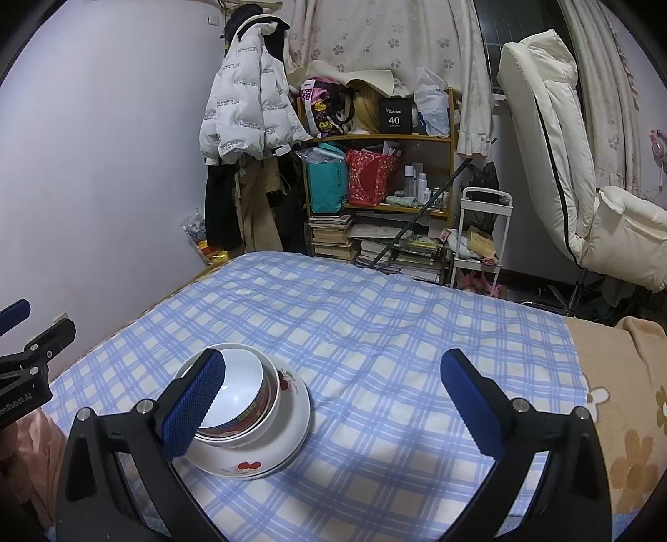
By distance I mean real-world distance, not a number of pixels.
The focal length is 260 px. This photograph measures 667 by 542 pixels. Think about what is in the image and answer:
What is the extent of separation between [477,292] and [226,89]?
1.391 m

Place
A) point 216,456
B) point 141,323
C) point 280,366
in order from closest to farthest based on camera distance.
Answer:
point 216,456
point 280,366
point 141,323

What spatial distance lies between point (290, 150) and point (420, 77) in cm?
64.8

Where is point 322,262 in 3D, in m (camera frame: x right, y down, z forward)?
(-0.028, -0.037, 0.657)

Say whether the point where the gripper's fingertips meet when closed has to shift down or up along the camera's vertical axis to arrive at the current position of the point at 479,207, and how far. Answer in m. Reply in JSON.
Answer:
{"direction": "up", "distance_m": 0.277}

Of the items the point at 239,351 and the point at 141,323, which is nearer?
the point at 239,351

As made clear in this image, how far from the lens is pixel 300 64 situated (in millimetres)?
1037

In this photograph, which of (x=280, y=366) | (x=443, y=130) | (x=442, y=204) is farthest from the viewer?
(x=442, y=204)

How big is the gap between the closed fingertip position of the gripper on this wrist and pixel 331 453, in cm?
20.1

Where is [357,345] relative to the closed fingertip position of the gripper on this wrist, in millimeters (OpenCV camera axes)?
(38, 71, 266)

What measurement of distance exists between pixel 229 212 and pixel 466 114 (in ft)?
3.722

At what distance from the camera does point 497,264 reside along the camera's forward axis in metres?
0.800

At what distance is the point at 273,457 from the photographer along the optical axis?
0.745ft

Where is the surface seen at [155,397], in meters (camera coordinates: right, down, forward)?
(-0.273, 0.185, 0.296)

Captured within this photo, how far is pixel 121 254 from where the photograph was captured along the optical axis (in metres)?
0.941

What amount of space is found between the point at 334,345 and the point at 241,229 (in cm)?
102.9

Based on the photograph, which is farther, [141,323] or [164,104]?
[164,104]

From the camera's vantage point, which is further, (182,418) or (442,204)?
(442,204)

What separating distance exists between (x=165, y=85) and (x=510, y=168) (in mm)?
1828

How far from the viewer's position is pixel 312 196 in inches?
45.71

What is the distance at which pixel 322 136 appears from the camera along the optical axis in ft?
3.449

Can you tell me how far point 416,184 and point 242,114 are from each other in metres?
0.806

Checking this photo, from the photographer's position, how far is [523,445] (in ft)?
0.142

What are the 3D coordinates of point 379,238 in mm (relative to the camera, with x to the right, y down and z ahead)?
(221, -180, 1188)

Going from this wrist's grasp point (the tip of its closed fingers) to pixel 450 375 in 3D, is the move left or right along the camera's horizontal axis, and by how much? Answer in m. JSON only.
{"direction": "right", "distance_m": 0.047}

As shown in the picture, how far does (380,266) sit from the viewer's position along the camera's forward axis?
49.02 inches

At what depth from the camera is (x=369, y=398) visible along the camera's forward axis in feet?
1.016
